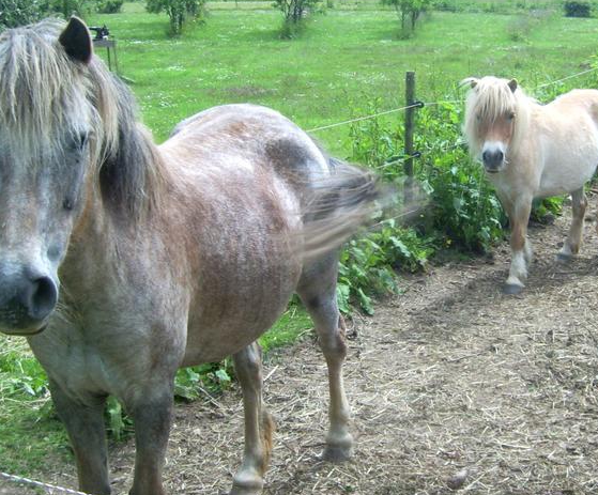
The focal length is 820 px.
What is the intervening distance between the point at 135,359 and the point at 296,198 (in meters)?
1.39

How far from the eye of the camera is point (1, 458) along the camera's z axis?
13.5 ft

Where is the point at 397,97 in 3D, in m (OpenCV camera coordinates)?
(1.62, -2.47, 13.40)

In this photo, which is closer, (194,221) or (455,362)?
(194,221)

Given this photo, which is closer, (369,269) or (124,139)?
(124,139)

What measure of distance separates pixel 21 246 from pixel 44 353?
0.78 meters

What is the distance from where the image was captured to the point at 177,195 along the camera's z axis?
3.02 metres

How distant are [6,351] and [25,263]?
10.9 ft

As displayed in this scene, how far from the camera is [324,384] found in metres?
4.98

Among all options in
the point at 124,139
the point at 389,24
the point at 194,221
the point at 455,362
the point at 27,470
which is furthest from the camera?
the point at 389,24

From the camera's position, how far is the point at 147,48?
2569cm

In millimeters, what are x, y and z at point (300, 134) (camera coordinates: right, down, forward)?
(6, -566, 4069)

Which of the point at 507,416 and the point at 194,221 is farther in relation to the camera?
the point at 507,416

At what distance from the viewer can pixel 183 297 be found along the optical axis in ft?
9.53

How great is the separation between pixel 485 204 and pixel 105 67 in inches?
213

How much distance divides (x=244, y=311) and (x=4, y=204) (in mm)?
1434

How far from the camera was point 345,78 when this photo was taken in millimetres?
18424

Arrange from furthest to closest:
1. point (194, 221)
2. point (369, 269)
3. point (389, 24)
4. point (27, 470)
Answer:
1. point (389, 24)
2. point (369, 269)
3. point (27, 470)
4. point (194, 221)

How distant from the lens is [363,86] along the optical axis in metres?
16.9

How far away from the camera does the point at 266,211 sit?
3.50 metres

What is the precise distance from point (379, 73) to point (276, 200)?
53.9 feet

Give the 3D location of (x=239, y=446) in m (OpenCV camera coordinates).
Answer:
(-0.31, 1.04, 4.27)

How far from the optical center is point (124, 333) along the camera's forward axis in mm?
2632
